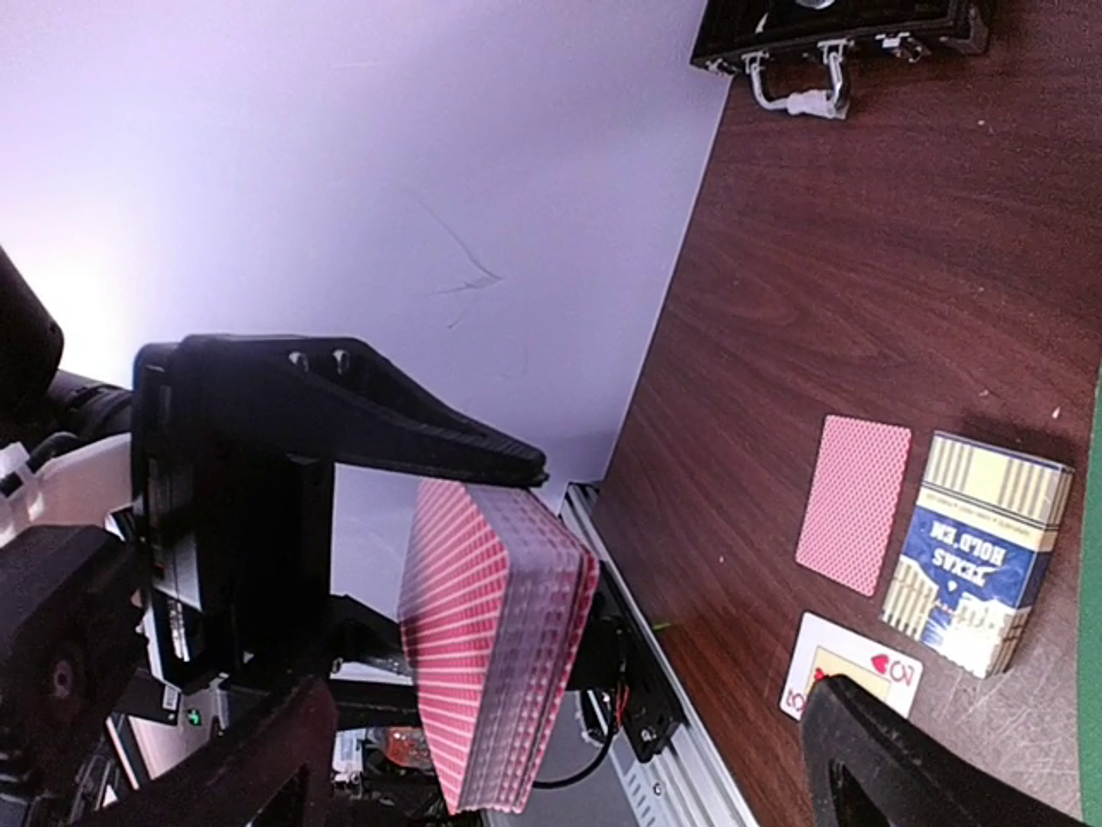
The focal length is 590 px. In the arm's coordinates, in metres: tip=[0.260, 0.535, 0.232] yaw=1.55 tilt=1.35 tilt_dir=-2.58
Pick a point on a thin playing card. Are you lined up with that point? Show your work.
Thin playing card: pixel (863, 455)
Going straight down, the gripper lands at: (1064, 641)
Gap right in the picture ≈ -0.082 m
Gap up in the picture ≈ 0.122 m
Picture right, in the arm's axes = (cos(yaw), sin(yaw)) = (cos(1.55), sin(1.55)) = (0.021, 1.000)
Picture up, in the arm's axes = (-sin(yaw), cos(yaw)) = (-1.000, 0.021)
Move = gap right × picture right + gap up × picture up = -0.082 × (0.021, 1.000) + 0.122 × (-1.000, 0.021) = (-0.124, -0.079) m
Target = tip + move = (0.260, 0.535) + (-0.124, -0.079) = (0.136, 0.456) m
Length of the move = √((-0.124)² + (-0.079)²) = 0.147 m
Lined up (within 0.02 m)? 0.147 ≥ 0.02, so no
